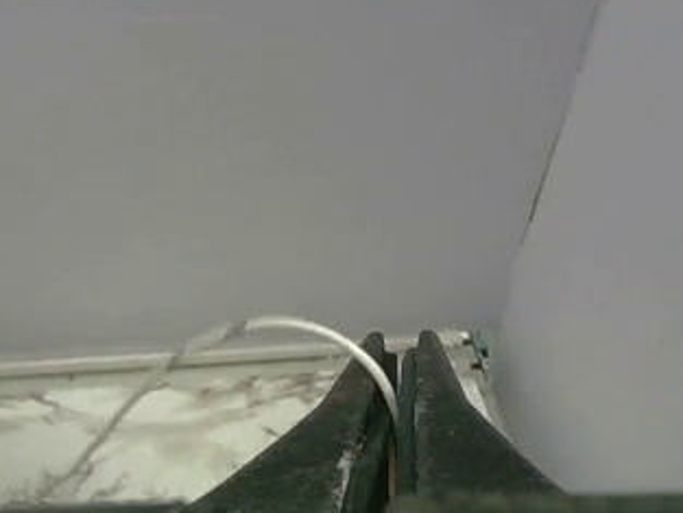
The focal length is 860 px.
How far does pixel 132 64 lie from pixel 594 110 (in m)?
0.32

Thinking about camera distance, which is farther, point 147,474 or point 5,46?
point 147,474

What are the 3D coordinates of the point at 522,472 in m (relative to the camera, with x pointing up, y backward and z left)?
(-0.022, -0.085, -0.018)

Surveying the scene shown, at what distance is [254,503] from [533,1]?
0.56 m

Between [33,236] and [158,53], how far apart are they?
0.559 ft

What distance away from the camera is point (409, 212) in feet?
2.25

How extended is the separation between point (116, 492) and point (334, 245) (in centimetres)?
24.2

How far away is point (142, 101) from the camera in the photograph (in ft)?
1.88

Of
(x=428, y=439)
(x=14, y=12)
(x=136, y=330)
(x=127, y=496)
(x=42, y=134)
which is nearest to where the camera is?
(x=428, y=439)

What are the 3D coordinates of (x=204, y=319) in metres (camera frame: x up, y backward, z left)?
(-0.051, -0.719, 0.110)

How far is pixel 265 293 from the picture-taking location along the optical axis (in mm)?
714

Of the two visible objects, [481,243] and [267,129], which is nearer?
[267,129]

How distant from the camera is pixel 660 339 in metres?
0.54

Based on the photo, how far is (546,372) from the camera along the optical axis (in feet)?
2.30

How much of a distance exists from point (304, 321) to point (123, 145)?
0.22 meters

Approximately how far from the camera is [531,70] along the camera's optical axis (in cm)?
61.7

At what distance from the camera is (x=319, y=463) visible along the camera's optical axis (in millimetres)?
90

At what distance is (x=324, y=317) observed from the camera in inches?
29.40

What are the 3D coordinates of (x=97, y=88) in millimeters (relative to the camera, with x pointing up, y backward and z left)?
(107, -562, 154)

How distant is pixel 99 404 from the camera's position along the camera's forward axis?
26.87 inches

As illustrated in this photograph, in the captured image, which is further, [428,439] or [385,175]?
[385,175]

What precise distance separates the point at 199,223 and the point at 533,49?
277 millimetres

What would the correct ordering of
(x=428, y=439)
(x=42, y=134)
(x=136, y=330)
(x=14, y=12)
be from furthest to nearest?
(x=136, y=330) > (x=42, y=134) > (x=14, y=12) > (x=428, y=439)
